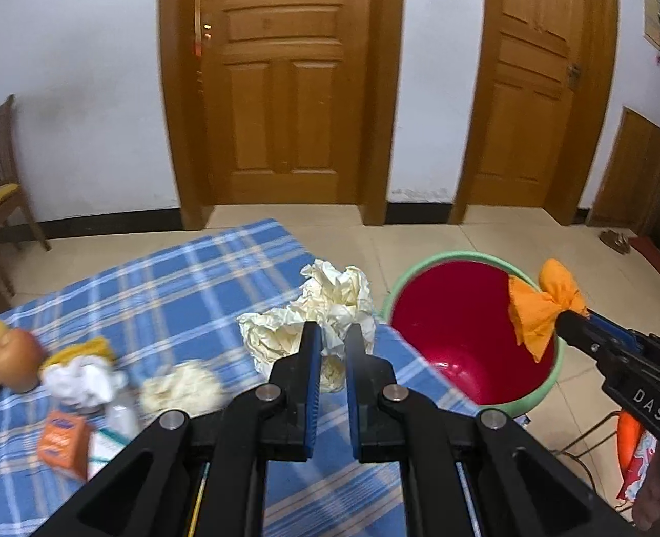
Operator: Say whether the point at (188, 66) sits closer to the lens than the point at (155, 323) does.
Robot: no
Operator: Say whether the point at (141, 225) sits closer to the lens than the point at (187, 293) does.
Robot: no
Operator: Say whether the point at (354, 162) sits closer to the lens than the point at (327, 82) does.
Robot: no
